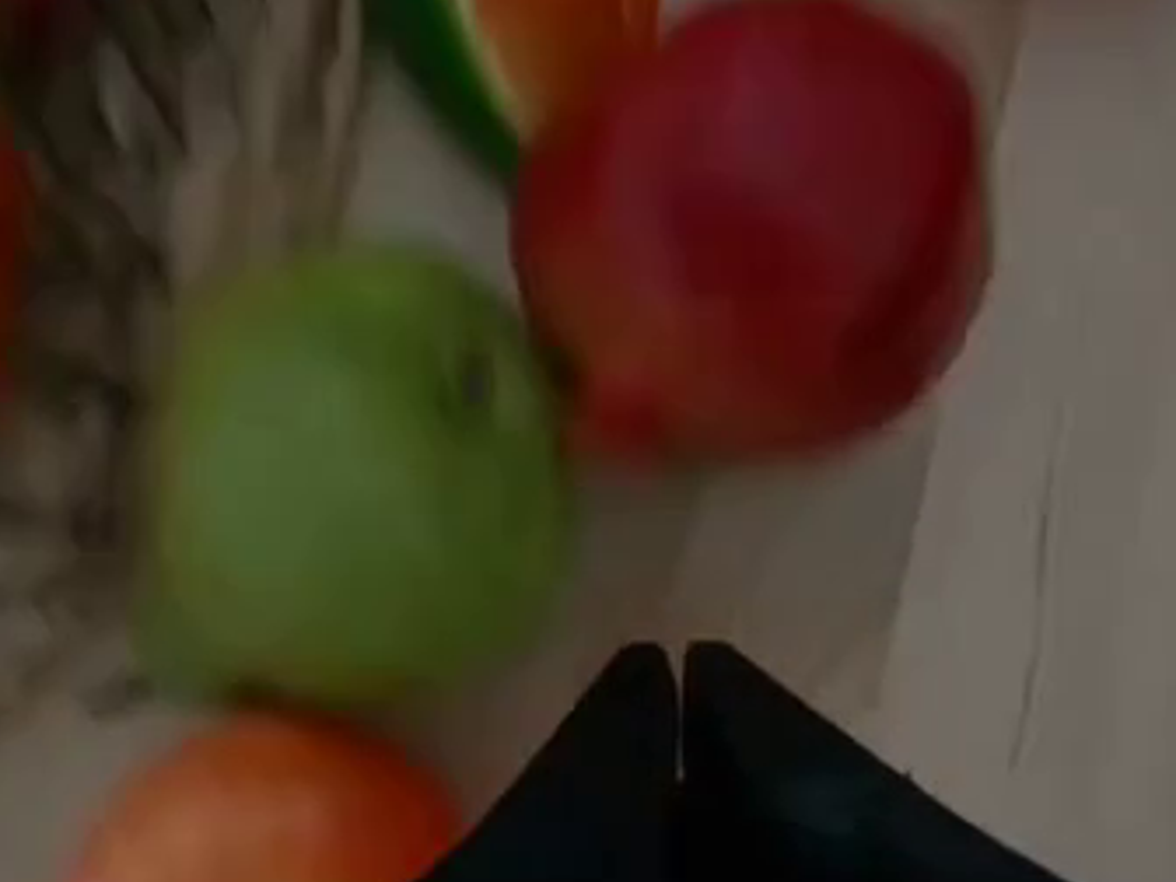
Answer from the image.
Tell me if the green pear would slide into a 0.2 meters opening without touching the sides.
yep
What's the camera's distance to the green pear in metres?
0.170 meters
